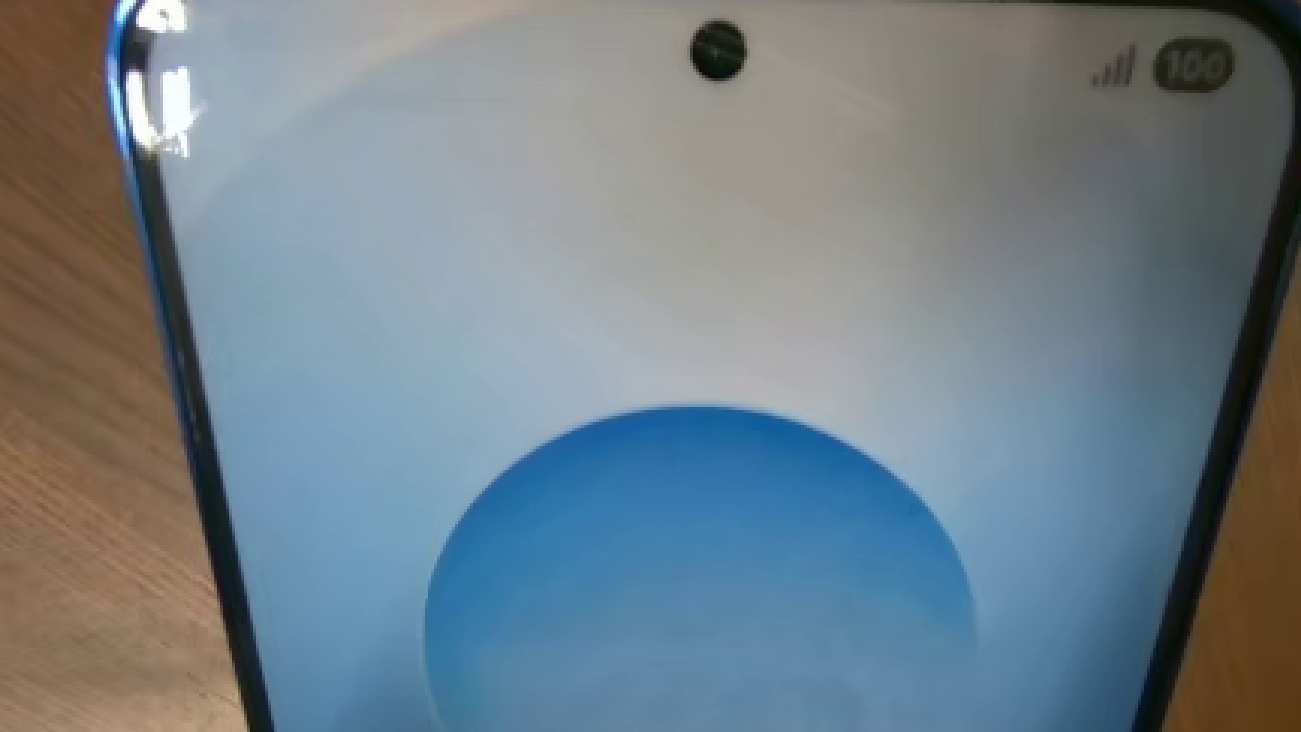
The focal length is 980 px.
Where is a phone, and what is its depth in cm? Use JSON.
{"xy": [721, 293], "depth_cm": 6.4}
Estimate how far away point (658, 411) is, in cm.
6.7
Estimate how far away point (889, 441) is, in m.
0.068
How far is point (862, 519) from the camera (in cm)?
7.0
